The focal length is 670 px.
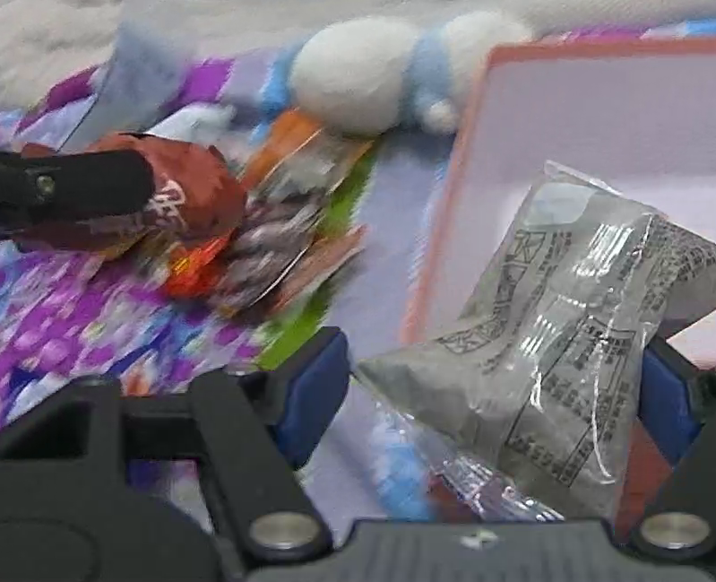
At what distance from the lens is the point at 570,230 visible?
0.469 ft

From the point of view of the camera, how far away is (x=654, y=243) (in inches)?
5.17

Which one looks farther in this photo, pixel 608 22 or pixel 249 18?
pixel 249 18

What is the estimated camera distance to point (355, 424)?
352 mm

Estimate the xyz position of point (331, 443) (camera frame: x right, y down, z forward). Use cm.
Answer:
(-1.7, 8.4, 36.3)

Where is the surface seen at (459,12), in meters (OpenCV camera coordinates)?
(0.110, -0.316, 0.703)

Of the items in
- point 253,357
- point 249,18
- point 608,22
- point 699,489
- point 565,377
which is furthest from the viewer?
point 249,18

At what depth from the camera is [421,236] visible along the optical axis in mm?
477

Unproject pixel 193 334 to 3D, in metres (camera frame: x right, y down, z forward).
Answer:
(-0.117, 0.033, 0.460)

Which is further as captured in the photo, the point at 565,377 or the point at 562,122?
the point at 562,122

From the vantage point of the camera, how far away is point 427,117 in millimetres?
542

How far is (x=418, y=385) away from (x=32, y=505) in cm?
8.7

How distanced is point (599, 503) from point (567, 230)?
0.062 metres

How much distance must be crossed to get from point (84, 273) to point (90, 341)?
93 mm

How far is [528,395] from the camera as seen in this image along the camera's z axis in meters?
0.125

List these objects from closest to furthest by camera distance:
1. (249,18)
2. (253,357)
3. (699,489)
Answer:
(699,489)
(253,357)
(249,18)

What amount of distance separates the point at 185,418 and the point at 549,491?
0.070m

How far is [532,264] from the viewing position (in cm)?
14.4

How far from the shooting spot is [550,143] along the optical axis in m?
0.479

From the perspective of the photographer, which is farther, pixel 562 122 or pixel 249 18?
pixel 249 18

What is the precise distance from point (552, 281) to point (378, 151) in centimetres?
46.3

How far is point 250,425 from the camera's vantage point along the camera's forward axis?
0.085 meters

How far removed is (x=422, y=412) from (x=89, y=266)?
474 millimetres
